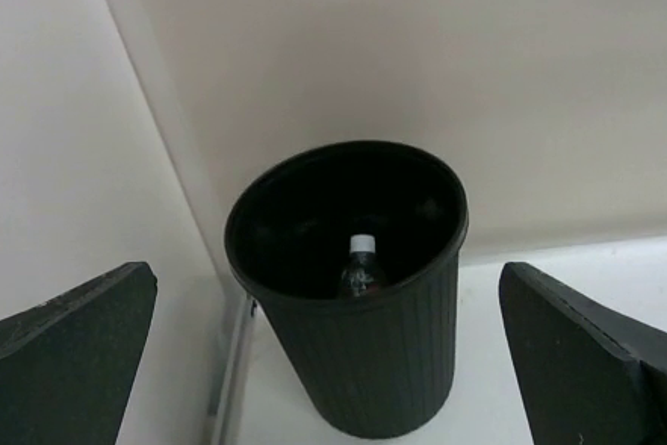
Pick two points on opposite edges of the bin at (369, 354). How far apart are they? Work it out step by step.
Physical size ≈ 31.9 cm
Edge pixels: (328, 421), (355, 140)
Apparent size = sqrt((355 - 328)^2 + (421 - 140)^2) = 282 px
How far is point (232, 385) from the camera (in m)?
0.814
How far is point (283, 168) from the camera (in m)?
0.655
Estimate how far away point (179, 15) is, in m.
0.661
